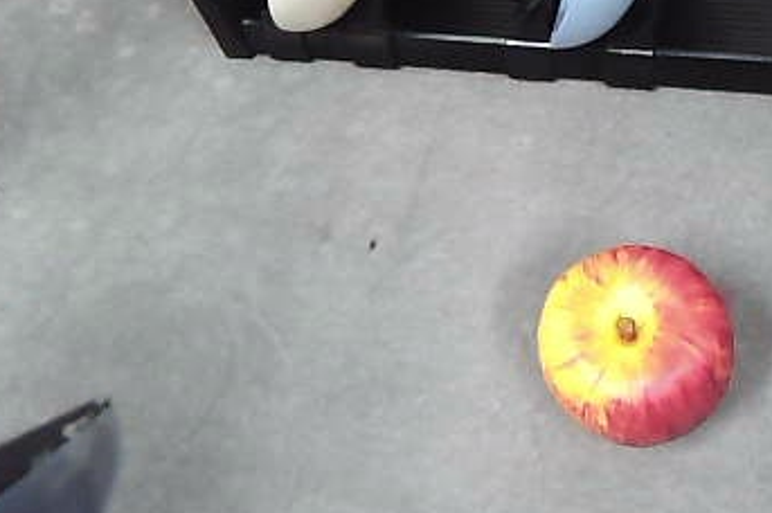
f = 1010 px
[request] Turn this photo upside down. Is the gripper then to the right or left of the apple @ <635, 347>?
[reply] right
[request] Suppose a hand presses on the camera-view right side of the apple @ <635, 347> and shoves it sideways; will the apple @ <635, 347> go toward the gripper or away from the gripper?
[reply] toward the gripper
